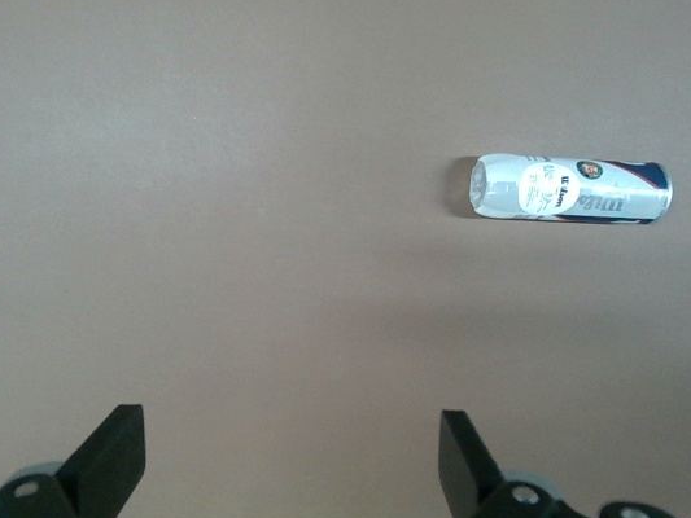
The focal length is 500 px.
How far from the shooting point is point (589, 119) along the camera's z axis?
2.090ft

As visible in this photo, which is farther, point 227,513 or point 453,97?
point 227,513

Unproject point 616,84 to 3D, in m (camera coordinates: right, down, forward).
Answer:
(0.338, -0.218, 0.633)

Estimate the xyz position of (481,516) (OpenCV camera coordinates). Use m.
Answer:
(0.027, 0.051, 0.102)

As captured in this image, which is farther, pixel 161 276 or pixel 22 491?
pixel 161 276

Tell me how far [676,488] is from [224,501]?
2.051ft

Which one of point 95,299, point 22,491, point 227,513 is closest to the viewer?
point 22,491

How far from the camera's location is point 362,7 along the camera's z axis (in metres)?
0.594

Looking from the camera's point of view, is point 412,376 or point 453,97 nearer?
point 453,97

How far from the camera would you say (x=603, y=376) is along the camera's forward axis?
27.14 inches

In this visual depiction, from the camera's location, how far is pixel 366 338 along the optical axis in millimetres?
655

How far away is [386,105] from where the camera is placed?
614mm

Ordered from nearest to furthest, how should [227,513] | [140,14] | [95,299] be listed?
[140,14] → [95,299] → [227,513]

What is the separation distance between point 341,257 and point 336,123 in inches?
6.51

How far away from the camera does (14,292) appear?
610 millimetres

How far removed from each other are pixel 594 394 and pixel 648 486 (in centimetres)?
16.2

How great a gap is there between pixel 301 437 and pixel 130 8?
57.5cm

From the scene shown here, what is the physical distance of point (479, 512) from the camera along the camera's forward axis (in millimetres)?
105

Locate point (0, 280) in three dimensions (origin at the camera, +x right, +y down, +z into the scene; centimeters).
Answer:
(-43.2, 2.7, 60.7)

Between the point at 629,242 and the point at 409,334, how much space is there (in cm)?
31.1

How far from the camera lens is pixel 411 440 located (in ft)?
2.234

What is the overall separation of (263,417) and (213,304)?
16.5 cm

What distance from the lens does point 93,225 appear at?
1.989ft
